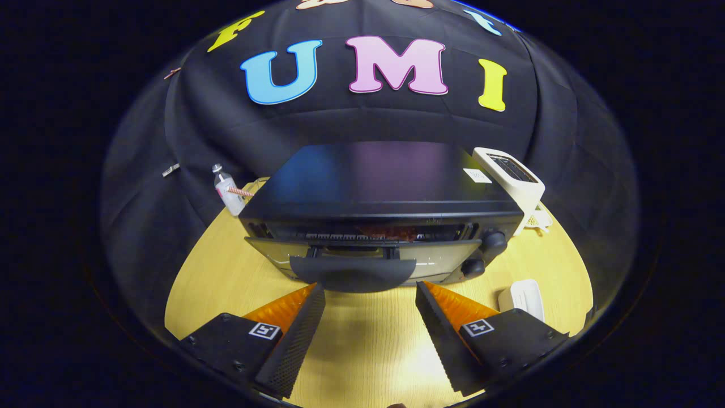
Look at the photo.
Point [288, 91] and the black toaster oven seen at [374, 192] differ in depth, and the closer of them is the black toaster oven seen at [374, 192].
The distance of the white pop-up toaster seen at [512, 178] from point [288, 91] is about 75.3 centimeters.
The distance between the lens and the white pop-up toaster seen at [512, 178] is 28.2 centimeters.
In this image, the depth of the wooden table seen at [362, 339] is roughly 21.6 centimeters.
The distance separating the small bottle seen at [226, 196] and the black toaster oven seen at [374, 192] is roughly 46.7 centimeters.
